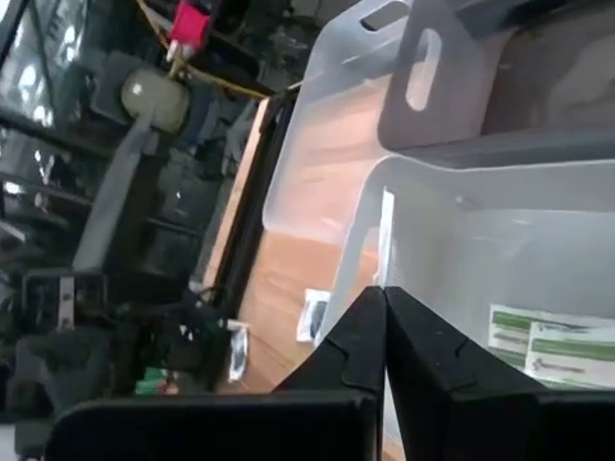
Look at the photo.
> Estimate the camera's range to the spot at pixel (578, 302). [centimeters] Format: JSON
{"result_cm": 19.6}
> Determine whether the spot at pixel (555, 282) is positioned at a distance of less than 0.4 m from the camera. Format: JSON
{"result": true}
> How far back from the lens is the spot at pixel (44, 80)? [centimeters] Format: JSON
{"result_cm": 303.2}
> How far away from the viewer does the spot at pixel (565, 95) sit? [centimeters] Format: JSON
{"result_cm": 23.7}
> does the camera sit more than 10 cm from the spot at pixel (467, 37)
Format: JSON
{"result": true}
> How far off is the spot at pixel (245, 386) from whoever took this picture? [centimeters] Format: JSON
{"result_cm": 47.4}
